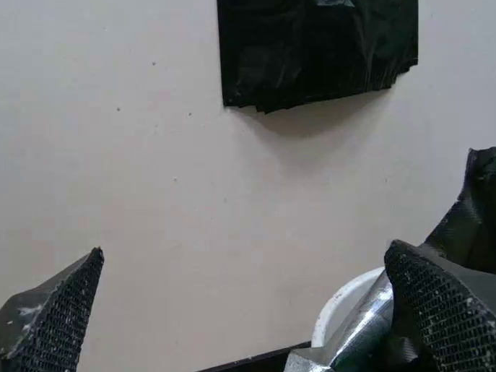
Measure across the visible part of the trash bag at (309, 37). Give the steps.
Physical size ≈ 31.2 cm
Opposite edges: (219, 37), (417, 37)
Size in the image = 417 - 219 = 198 px
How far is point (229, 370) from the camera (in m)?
0.65
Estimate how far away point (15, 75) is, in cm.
49.8
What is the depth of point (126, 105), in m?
0.53
